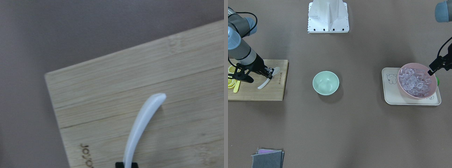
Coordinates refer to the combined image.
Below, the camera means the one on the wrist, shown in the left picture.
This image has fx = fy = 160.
Question: Which has more distance from the camera: the spoon at pixel (x=142, y=126) or the point at (x=35, y=120)? Tell me briefly.
Answer: Looks like the point at (x=35, y=120).

Question: Guess how far the point at (x=192, y=40) is from the lens. Report lengths in inches. Tell me briefly.
Answer: 6.1 inches, roughly.

Question: If I'm looking through this camera, how far away is the point at (x=131, y=122), in inches? Tell me briefly.
Answer: 6.6 inches, roughly.

Question: The spoon at pixel (x=142, y=126) is how far from the point at (x=209, y=111), in inches? Tell me briefly.
Answer: About 2.6 inches.

